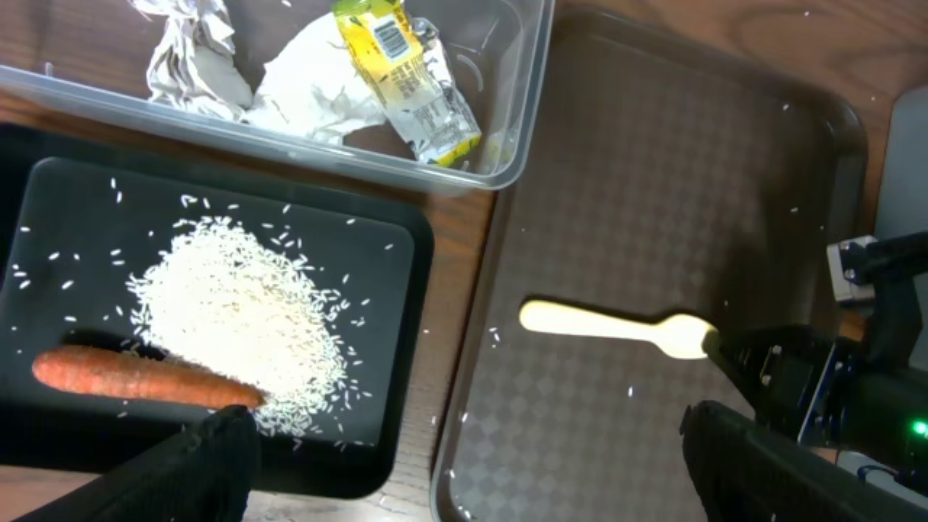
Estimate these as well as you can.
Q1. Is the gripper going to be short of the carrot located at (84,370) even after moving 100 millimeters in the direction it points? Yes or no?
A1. Yes.

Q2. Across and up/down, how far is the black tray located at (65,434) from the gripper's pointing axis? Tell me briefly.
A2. Go 254 millimeters to the left and 156 millimeters down.

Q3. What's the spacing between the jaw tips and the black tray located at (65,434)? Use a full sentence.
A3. Distance from the claw tips to the black tray located at (65,434) is estimated at 332 millimeters.

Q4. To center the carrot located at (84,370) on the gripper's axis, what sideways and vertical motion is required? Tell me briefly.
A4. Move 230 millimeters to the left and 110 millimeters down.

